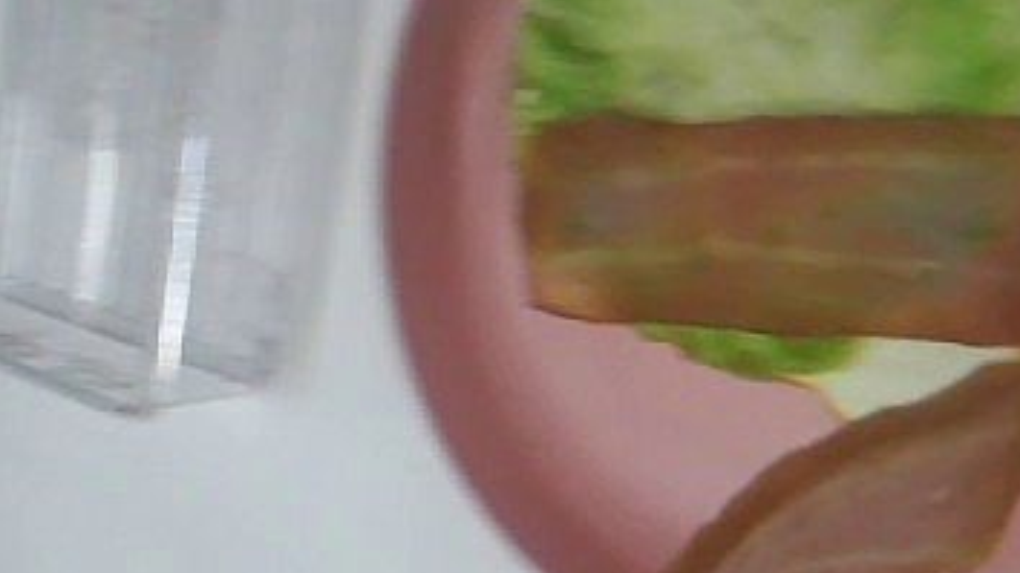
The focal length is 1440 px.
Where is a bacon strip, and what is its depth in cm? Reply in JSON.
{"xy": [897, 226], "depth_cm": 27.8}
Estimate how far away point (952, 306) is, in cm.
27.4
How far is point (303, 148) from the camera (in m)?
0.391
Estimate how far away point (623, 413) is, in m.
0.340
